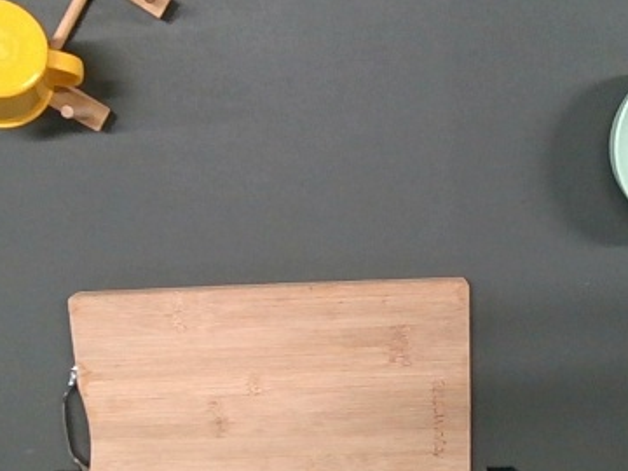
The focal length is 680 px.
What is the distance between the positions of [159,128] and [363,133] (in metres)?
0.164

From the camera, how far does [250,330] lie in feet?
1.835

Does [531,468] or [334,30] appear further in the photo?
[531,468]

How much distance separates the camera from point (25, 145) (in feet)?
1.829

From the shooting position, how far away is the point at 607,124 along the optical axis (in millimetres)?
534

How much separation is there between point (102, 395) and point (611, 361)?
43.3 centimetres

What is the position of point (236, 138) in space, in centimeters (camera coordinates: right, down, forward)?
(-6.2, -7.8, 54.9)

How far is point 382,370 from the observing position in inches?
21.97

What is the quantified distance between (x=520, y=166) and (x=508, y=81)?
68mm

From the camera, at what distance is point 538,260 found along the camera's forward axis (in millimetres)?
553

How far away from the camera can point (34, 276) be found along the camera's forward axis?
57.3cm

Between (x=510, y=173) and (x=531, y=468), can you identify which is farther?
(x=531, y=468)

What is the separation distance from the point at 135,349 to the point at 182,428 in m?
0.079

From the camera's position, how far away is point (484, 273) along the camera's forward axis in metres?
0.556

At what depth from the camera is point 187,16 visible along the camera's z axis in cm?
53.7

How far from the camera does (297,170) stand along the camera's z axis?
1.807 ft

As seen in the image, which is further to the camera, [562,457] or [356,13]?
[562,457]

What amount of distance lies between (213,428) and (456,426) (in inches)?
8.09

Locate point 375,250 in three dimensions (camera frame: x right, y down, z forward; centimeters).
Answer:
(5.1, 1.2, 55.7)

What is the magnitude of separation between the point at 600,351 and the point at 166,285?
37.1 centimetres

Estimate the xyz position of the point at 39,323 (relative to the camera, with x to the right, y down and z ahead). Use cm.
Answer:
(-23.4, 7.5, 57.9)
